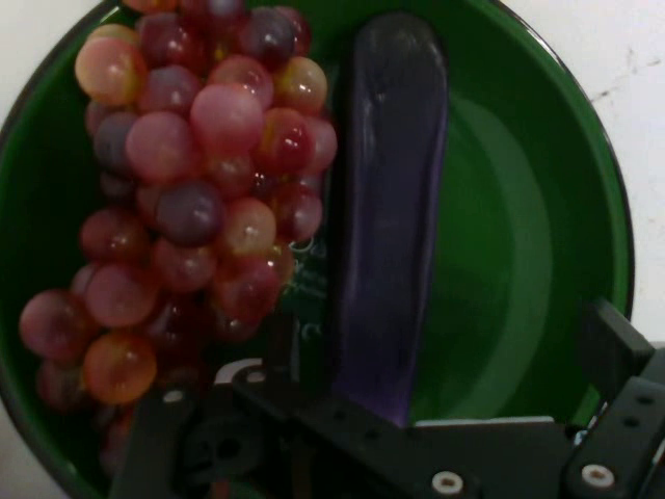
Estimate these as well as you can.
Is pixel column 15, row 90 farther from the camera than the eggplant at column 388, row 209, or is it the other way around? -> pixel column 15, row 90
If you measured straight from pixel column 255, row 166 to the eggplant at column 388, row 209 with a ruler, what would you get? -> 4.7 centimetres
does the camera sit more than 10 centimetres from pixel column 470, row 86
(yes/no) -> yes
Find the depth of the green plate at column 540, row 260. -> 24.1 centimetres
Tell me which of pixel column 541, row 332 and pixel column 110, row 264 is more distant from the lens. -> pixel column 541, row 332
